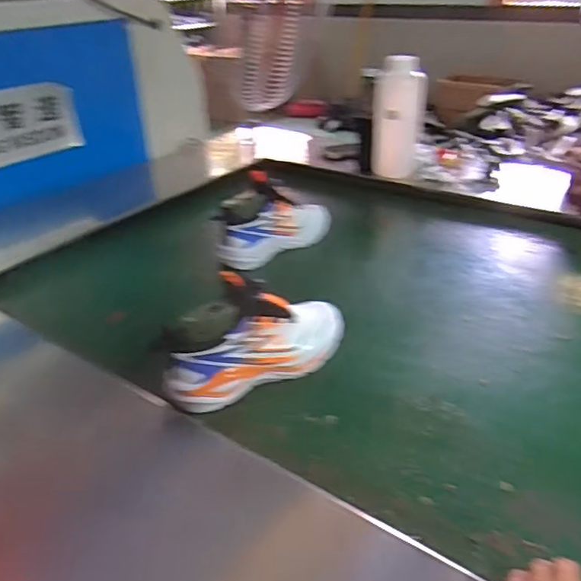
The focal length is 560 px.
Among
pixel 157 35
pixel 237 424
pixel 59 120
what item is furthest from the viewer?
pixel 157 35

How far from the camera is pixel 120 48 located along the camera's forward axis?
131.2cm

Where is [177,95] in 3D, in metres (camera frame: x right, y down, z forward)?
(-0.292, -0.501, 1.436)

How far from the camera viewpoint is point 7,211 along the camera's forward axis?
4.033 feet

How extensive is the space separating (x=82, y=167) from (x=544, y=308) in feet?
3.475

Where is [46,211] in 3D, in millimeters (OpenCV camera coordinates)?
(-572, -185, 1308)

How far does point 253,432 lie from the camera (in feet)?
2.041

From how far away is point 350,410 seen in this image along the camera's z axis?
26.03 inches

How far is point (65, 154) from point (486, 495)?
113.9 cm

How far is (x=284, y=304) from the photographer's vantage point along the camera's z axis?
72.8cm

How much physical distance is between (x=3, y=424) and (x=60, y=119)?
0.707 meters

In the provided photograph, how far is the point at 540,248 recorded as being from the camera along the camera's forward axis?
1004 millimetres

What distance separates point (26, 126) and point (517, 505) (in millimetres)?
1138

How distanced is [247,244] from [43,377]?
2.209 feet

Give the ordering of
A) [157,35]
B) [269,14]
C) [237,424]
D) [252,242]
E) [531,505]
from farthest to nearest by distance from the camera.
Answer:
[269,14], [157,35], [252,242], [237,424], [531,505]

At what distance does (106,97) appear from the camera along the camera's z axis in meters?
1.333

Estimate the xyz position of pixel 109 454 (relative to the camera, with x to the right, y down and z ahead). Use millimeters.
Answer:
(-454, 411, 1394)

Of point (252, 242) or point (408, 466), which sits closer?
point (408, 466)

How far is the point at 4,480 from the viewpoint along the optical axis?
1.314m

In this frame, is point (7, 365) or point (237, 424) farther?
point (7, 365)

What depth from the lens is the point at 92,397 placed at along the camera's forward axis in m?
1.359

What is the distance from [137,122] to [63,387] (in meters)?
0.677

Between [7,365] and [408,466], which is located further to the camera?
[7,365]
